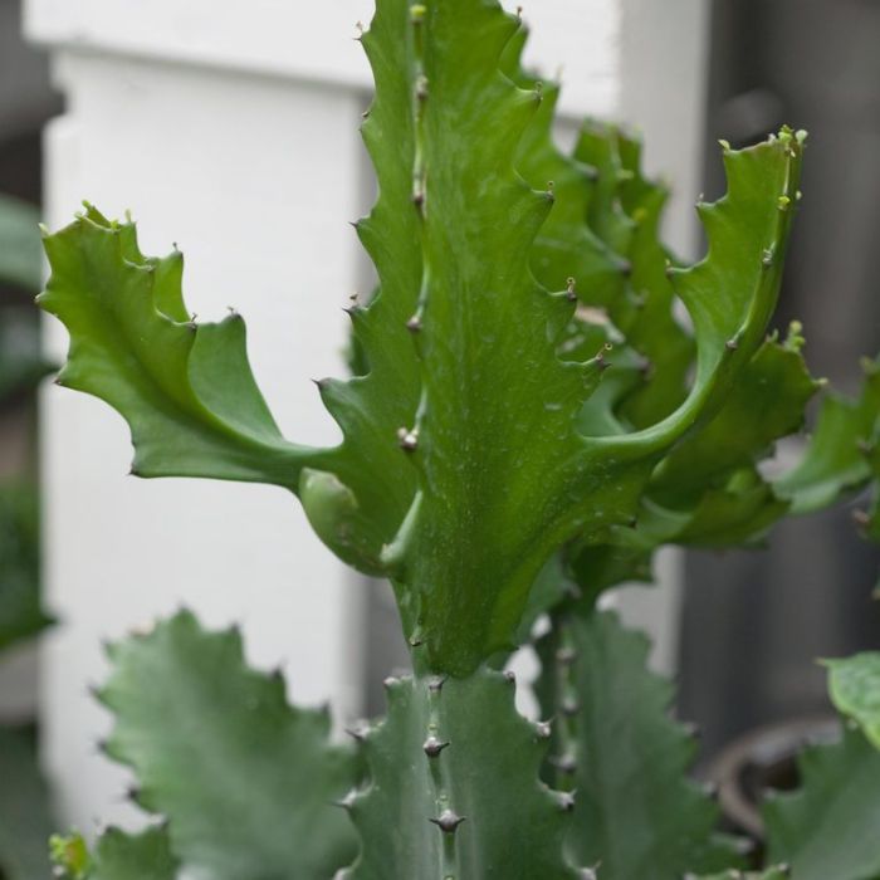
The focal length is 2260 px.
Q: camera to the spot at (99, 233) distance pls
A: Depth: 78.2 centimeters.
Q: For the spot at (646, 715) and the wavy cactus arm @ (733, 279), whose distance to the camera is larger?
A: That would be the spot at (646, 715).
